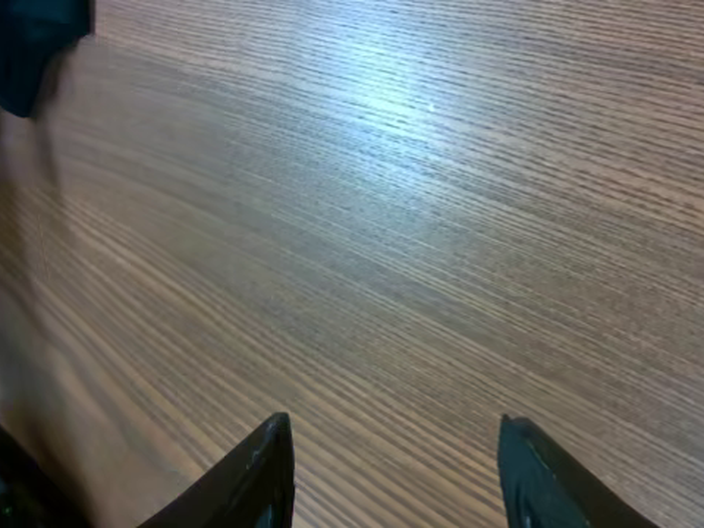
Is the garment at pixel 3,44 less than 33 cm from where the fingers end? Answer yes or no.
no

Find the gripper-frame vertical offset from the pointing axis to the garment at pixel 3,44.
up 7.3 cm

